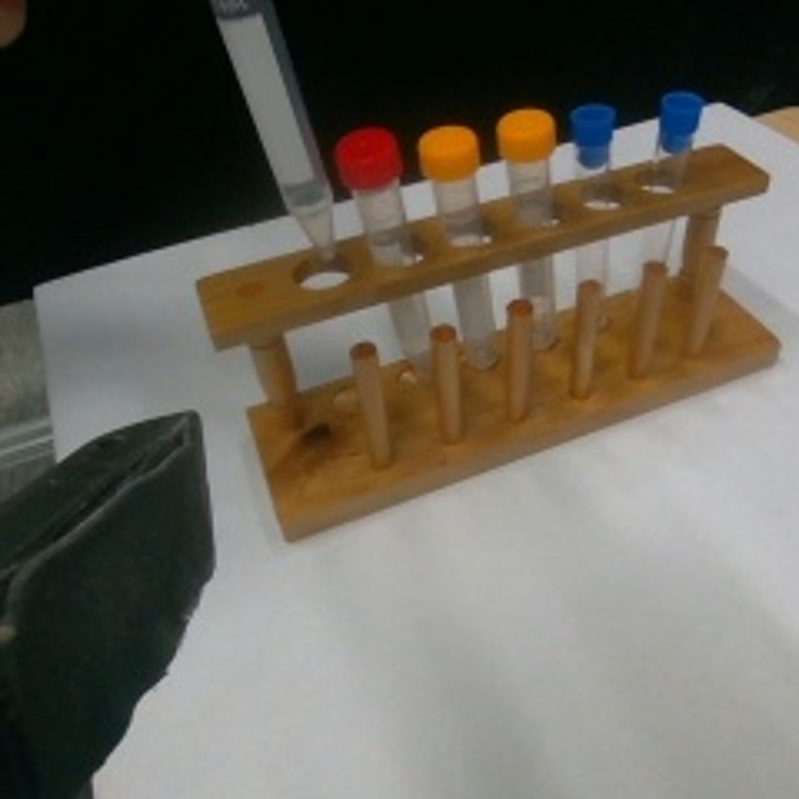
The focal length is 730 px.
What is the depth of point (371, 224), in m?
0.255
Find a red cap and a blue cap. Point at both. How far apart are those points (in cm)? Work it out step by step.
Red cap: at (367, 154), depth ≈ 23.5 cm
Blue cap: at (684, 104), depth ≈ 28.3 cm
Offset in the image plane ≈ 12.1 cm
Depth offset = 28.3 - 23.5 = 4.8 cm
Total distance = sqrt(offset in the image plane^2 + depth offset^2) = sqrt(12.1^2 + 4.8^2) = 13.0 cm
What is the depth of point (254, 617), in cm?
26.1
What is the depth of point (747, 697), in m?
0.235
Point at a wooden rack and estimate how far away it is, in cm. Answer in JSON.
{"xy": [367, 441], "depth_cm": 28.3}
